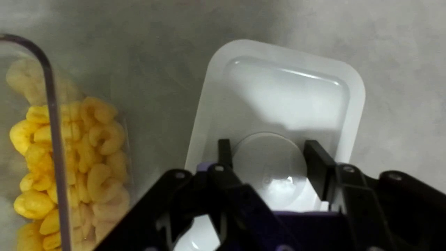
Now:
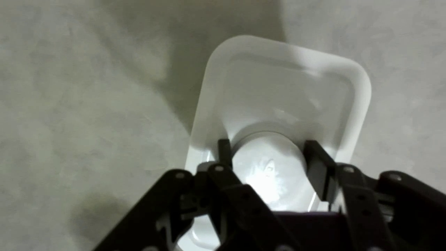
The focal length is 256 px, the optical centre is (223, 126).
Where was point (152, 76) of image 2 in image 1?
out of view
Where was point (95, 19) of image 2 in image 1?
out of view
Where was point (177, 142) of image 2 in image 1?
out of view
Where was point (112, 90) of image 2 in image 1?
out of view
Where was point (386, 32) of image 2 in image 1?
[187, 41]
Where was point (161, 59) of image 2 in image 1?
out of view
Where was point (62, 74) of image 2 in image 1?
out of view
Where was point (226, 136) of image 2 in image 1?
moved
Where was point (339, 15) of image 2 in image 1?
[133, 29]
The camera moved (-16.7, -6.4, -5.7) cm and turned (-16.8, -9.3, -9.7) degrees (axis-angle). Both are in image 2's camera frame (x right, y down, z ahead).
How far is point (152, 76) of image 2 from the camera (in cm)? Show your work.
In image 1: out of view, so can't triangulate
Depth by eye ≈ 33.5 cm
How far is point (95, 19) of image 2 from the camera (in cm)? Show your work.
In image 1: out of view, so can't triangulate
Depth by eye ≈ 32.5 cm
